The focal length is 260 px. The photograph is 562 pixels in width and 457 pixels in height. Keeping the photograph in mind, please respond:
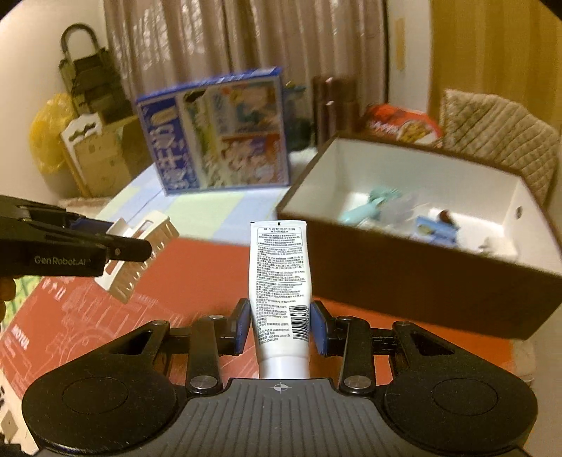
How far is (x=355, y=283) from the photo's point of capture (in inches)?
10.52

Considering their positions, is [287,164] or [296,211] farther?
[287,164]

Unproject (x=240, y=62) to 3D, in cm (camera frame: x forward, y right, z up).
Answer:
(120.4, -21.7, 100.7)

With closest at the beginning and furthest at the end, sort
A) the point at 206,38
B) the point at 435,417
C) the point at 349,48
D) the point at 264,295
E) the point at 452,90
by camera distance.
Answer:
1. the point at 435,417
2. the point at 264,295
3. the point at 452,90
4. the point at 349,48
5. the point at 206,38

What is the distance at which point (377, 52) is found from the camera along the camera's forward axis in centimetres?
105.4

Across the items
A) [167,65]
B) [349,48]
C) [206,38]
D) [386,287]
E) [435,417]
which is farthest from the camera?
[167,65]

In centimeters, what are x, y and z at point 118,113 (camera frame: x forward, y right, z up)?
(154.8, -122.5, 98.2)

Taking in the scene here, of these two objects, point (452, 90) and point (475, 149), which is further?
point (475, 149)

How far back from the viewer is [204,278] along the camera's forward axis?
35.7 cm

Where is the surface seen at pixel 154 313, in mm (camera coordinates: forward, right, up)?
(315, -167, -94)

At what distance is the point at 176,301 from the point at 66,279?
26.9cm

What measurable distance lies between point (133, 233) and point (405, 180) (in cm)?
40.7

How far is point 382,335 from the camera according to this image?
0.277 feet

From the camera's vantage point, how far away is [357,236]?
0.22m

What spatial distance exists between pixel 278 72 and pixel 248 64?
1.16 metres

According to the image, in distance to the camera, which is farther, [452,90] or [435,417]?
[452,90]

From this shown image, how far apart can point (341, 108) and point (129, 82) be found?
72.64 inches

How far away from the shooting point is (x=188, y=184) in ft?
1.70

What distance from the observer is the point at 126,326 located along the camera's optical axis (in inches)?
11.80

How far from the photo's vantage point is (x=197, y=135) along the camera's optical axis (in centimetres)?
44.3

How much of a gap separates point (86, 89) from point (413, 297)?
6.919ft

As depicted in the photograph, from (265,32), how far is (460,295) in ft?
5.04

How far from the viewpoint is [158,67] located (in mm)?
1358
